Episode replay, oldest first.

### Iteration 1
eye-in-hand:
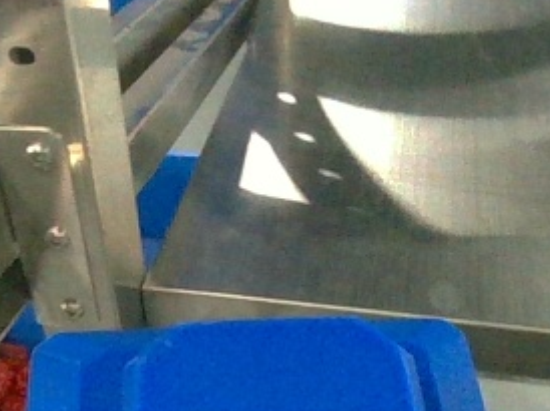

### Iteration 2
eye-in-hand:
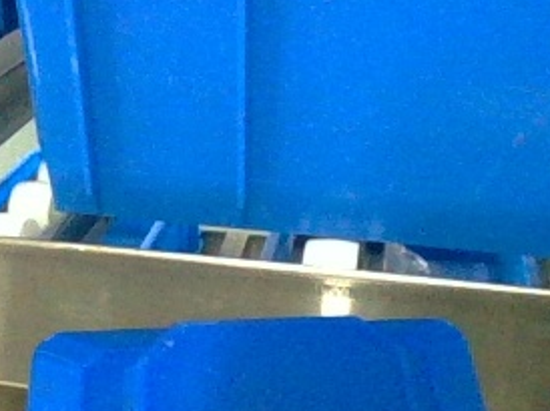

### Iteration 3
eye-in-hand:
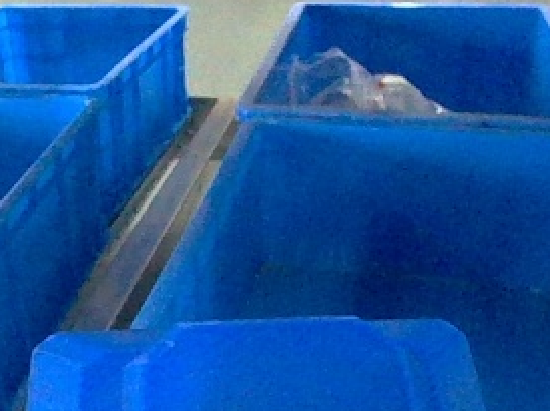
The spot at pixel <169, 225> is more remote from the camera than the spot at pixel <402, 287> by 12 cm.
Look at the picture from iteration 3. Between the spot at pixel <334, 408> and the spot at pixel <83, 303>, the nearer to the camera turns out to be the spot at pixel <334, 408>.
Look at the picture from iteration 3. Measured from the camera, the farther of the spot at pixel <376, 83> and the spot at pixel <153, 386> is the spot at pixel <376, 83>.
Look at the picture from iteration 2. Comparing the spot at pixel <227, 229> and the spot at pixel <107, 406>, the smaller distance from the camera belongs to the spot at pixel <107, 406>.
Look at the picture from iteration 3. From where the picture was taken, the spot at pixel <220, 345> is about 8 cm away.
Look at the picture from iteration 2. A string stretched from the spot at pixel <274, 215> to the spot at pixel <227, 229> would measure 2 cm.
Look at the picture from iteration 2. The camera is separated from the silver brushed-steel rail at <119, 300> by 31 cm.
